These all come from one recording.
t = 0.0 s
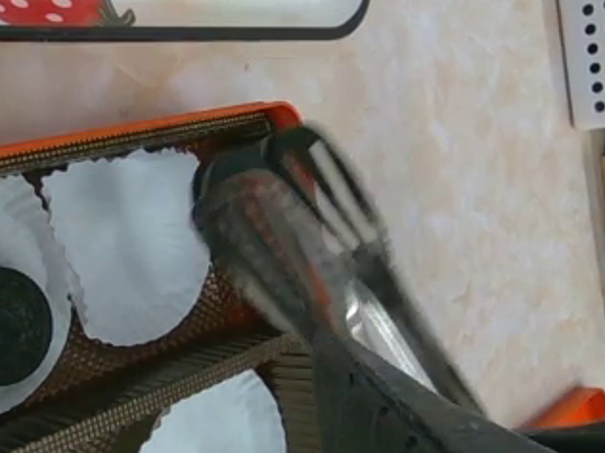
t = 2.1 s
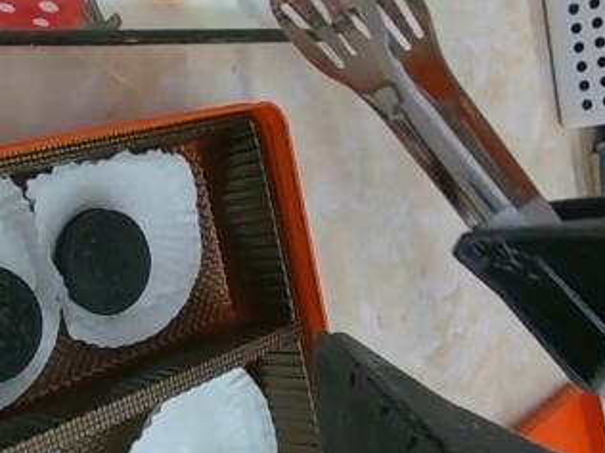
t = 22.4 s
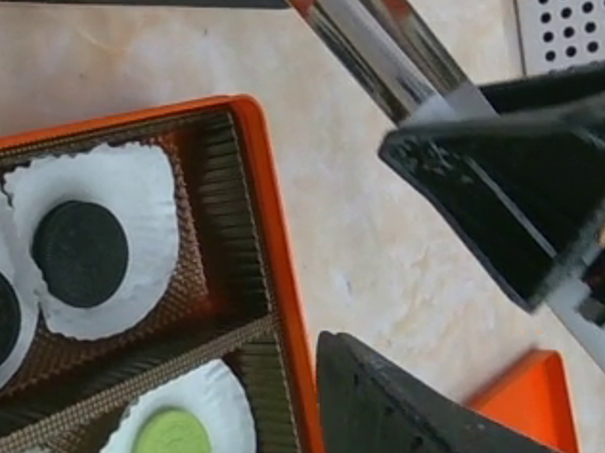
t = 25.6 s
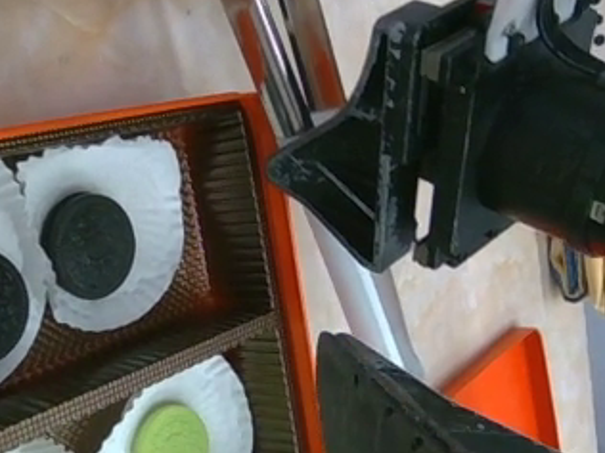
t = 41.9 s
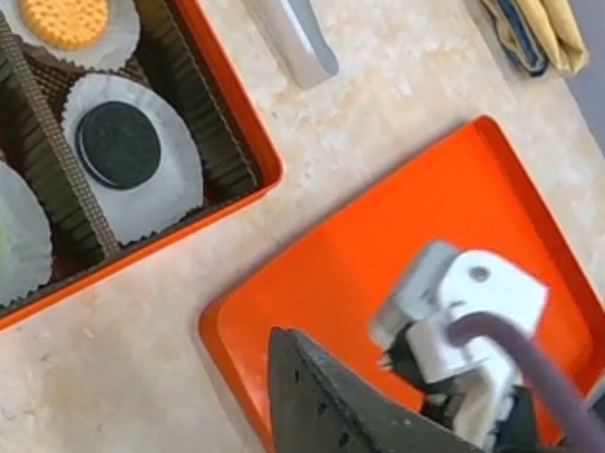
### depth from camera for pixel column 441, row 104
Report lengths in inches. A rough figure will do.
25

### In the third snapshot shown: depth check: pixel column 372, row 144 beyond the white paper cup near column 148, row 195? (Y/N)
Y.

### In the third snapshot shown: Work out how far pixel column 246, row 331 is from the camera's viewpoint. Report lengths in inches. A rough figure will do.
15

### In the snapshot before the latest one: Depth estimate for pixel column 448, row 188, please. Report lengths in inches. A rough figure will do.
12

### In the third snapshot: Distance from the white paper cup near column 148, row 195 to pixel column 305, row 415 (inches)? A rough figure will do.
5

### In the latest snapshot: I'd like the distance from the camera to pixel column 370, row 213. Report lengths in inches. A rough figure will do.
22

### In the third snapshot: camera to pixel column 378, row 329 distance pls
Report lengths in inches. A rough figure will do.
21

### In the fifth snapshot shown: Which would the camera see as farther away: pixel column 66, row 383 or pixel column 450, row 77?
pixel column 450, row 77

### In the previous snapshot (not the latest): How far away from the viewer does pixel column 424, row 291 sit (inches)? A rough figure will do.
24

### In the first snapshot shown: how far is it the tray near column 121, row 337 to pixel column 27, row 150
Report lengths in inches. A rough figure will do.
4

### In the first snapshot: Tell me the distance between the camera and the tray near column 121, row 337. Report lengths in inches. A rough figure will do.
14

